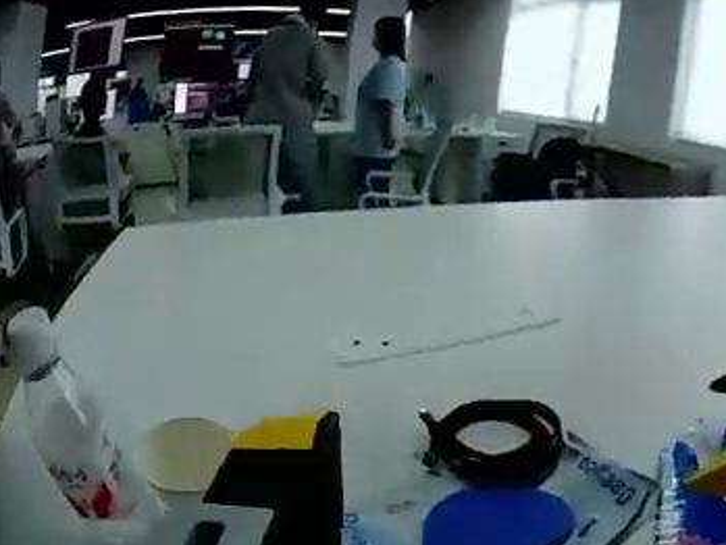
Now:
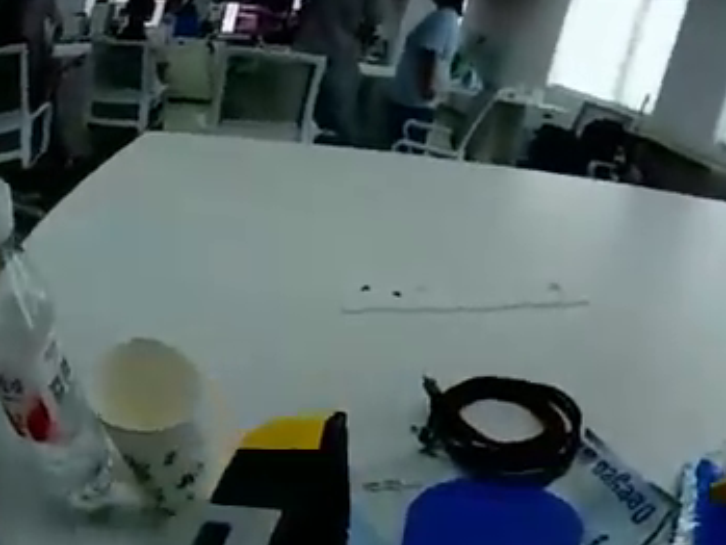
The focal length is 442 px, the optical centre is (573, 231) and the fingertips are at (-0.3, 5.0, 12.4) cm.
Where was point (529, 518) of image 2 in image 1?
[527, 515]
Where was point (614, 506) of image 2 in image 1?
[599, 493]
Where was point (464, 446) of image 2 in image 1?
[463, 463]
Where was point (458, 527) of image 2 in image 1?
[468, 530]
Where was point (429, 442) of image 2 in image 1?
[432, 463]
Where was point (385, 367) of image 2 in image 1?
[384, 407]
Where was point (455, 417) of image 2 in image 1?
[452, 440]
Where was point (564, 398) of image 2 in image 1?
[545, 409]
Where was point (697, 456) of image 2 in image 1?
[672, 440]
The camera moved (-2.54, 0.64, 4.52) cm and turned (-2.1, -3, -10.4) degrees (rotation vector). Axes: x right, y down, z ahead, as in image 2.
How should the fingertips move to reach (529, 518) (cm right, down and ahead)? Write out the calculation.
In image 1: (527, 515)
Lens distortion: large, but it mostly cancels out here
With the camera's turn undone = (527, 515) rotated by (2.1, 3, 10.4) degrees = (503, 480)
Disparity in y = 480 - 518 = -38 px
Pixels from centre = 480 - 231 = 249 px
Depth = (focal length × move down - pixels from centre × move ahead) / disparity = (442 × 0.64 - 249 × 4.52) / (-38) = (282.88 - 1125.48) / (-38) = -842.6 / (-38) = 22.2 cm
Right of the camera ≈ -2.6 cm
Down from the camera ≈ 17.1 cm
Offset = (right, down, depth) - fingertips = (-2.6, 17.1, 22.2) - (-0.3, 5.0, 12.4) = (-2.3, 12.1, 9.8) cm
Is that point where the fingertips would close? no
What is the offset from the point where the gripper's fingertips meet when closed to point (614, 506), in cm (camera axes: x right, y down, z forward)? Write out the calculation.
In image 1: (599, 493)
Lens distortion: too large to triangulate
Depth by eye ≈ 24.3 cm
Right of the camera ≈ 2.7 cm
Down from the camera ≈ 17.7 cm
Offset = (right, down, depth) - fingertips = (2.7, 17.7, 24.3) - (-0.3, 5.0, 12.4) = (3.0, 12.7, 11.9) cm
Is that point where the fingertips would close? no
